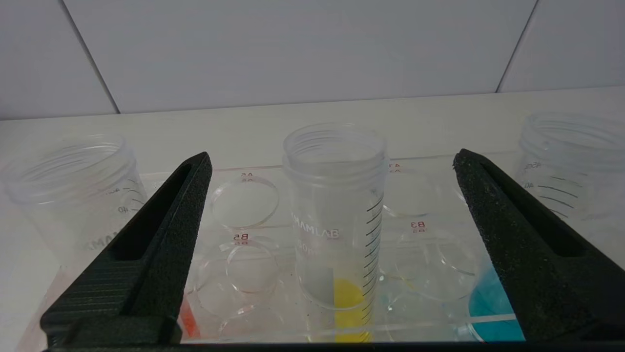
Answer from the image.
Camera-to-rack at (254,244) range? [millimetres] 208 millimetres.
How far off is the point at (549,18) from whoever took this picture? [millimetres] 279 millimetres.
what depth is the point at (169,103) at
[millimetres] 322 millimetres.
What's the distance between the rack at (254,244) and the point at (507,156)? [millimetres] 221 millimetres.
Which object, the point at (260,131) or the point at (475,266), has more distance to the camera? The point at (260,131).
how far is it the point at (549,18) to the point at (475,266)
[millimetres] 241 millimetres.
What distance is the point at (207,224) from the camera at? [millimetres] 223 millimetres.
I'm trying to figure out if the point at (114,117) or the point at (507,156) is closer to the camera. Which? The point at (507,156).
